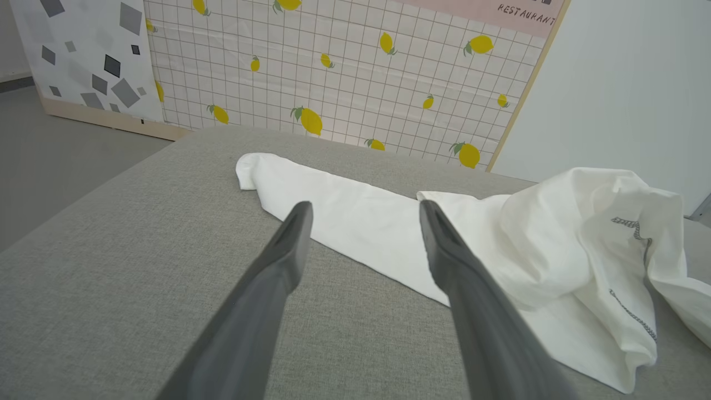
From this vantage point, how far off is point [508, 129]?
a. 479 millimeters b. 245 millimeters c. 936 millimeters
c
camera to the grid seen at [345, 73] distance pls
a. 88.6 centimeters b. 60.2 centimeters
a
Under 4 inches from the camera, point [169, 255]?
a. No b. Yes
a
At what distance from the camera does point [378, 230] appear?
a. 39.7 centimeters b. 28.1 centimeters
b
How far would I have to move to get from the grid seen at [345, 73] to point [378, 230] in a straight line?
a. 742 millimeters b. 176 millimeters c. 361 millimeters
a
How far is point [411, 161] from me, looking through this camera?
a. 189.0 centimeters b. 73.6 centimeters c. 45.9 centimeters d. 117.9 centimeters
c
